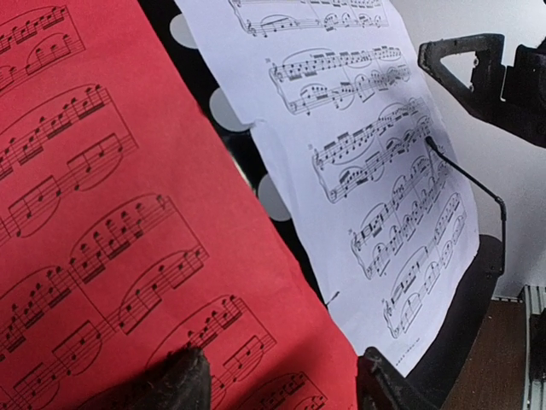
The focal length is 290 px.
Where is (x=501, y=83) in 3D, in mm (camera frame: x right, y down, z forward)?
(156, -92, 147)

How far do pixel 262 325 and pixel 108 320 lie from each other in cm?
5.8

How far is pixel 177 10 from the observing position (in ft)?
0.320

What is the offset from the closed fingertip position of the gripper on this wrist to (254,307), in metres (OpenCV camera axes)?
(-0.011, -0.017, 0.014)

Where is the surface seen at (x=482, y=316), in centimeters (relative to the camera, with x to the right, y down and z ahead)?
(15.1, 7.7, 16.9)

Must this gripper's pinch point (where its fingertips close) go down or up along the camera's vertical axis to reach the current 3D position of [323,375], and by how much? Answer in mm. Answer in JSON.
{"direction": "down", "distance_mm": 24}

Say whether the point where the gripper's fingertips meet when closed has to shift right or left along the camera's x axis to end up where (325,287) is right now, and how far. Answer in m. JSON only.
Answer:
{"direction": "right", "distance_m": 0.020}

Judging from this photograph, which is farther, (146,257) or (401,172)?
(401,172)

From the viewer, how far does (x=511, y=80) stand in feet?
0.463

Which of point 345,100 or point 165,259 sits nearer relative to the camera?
point 165,259

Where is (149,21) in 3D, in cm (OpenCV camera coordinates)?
(-5.4, -7.9, 9.2)

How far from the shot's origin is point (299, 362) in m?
0.115

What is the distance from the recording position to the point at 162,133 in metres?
0.094

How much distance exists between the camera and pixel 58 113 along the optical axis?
0.073 m

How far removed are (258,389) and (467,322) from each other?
16.5 cm

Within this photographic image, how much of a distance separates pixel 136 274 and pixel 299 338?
0.072 metres

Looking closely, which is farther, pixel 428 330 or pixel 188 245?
pixel 428 330

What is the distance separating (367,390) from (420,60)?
0.173 meters

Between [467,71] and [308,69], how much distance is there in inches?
21.64

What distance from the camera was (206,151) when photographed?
10.2 centimetres

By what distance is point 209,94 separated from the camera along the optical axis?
0.342 ft

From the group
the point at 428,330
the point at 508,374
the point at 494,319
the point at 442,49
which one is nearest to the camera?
the point at 442,49

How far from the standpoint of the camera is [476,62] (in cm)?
15.4

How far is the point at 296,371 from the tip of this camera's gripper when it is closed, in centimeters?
2.7

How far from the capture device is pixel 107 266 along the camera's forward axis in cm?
8.0

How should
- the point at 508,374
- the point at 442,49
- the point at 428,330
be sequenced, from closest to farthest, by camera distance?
the point at 442,49 < the point at 428,330 < the point at 508,374
